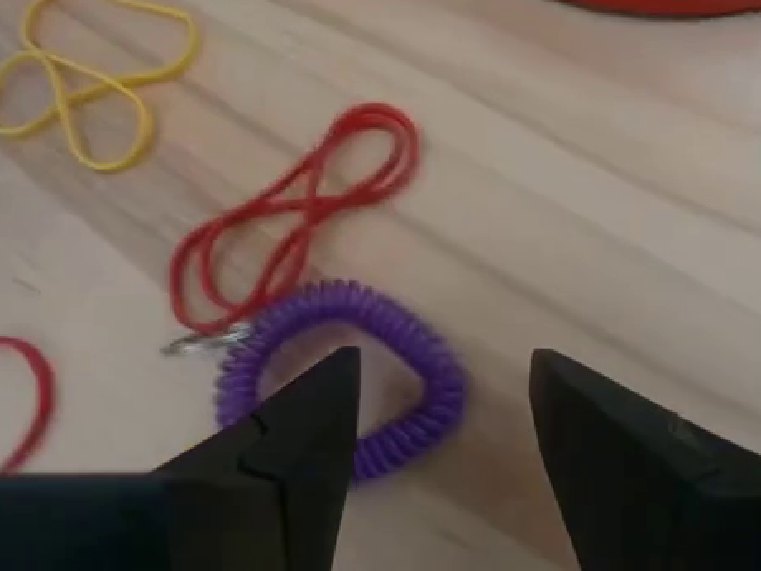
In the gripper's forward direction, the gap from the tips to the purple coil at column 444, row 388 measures 6 millimetres.
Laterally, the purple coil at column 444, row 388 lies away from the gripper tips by 2 millimetres to the left.
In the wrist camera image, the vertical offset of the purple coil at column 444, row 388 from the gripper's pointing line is 8 millimetres down.
